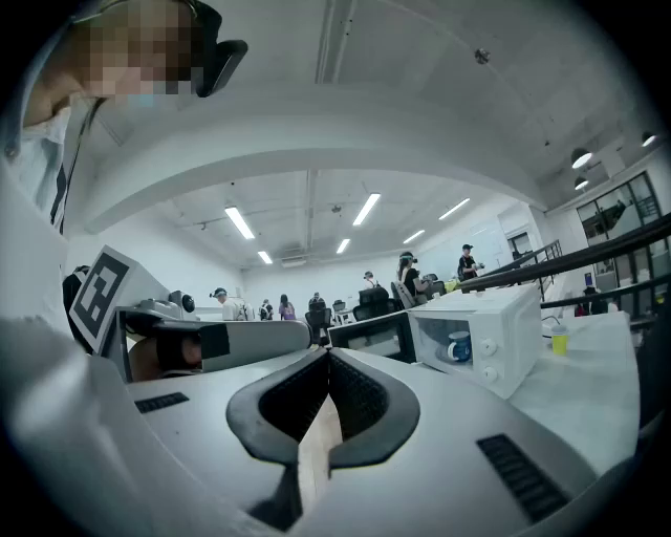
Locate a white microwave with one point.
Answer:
(497, 319)

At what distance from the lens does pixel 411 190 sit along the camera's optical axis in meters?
3.511

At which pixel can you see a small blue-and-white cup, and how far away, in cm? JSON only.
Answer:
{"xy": [457, 346], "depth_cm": 39.7}

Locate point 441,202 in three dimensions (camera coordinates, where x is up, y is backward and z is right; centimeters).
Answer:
(195.7, -404.3, 326.0)

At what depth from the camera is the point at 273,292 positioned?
509.4 cm

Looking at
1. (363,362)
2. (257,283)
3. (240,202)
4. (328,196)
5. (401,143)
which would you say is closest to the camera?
(363,362)

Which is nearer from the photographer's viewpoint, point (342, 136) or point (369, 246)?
point (342, 136)

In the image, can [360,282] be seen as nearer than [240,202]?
No

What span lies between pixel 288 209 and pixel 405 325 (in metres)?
3.533

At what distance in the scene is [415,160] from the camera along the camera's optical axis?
3.945ft

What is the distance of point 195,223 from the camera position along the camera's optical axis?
283.3 cm

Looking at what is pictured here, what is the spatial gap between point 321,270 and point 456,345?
506.2cm

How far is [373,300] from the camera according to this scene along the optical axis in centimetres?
159.0

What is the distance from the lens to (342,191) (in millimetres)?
3341

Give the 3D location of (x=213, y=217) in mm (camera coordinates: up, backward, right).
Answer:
(1081, -2845, -2610)

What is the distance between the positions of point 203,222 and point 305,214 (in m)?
2.429

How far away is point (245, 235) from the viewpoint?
308.6 centimetres

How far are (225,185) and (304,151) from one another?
2.216 meters

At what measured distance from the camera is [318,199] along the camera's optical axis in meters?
3.442
